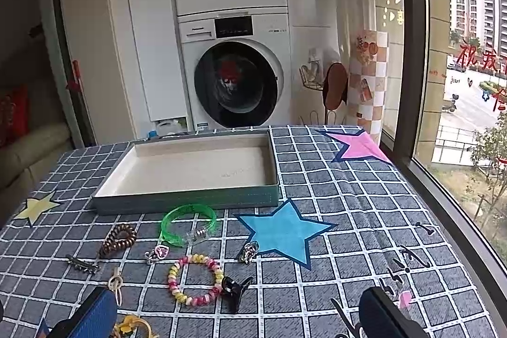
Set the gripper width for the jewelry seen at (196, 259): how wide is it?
Somewhere near 61 millimetres.
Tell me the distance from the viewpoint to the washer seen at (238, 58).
Maybe 1299 millimetres.
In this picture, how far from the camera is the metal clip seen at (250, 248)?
The camera is 344 millimetres from the metal clip seen at (250, 248).
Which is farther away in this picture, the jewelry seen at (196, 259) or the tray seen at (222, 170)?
The tray is more distant.
